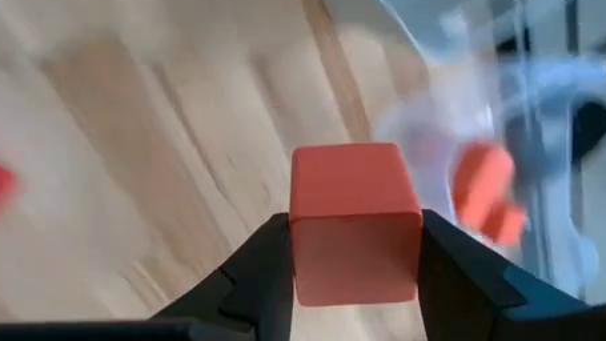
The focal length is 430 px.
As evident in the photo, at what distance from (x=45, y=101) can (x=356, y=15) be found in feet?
0.514

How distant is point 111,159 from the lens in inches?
8.76

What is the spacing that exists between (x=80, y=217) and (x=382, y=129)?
0.638ft

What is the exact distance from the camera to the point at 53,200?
0.709ft

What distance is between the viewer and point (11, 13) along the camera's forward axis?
0.603 feet

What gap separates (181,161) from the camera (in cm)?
24.1

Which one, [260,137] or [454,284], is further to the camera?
[260,137]

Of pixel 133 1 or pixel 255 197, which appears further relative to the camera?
pixel 255 197

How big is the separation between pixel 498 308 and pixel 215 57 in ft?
0.662

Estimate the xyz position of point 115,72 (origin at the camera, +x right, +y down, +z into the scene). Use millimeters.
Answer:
(-92, -48, 210)

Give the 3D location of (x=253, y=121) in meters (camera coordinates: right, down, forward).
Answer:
(-0.029, -0.029, 0.253)

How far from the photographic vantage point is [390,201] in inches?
3.78

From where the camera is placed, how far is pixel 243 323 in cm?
6.1

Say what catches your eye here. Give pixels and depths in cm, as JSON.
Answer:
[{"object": "coral orange-red cube", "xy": [354, 223], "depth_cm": 9.4}]

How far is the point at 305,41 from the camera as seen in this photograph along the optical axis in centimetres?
25.2

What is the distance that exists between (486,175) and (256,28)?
19.8 centimetres

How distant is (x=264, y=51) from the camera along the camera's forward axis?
0.794 ft
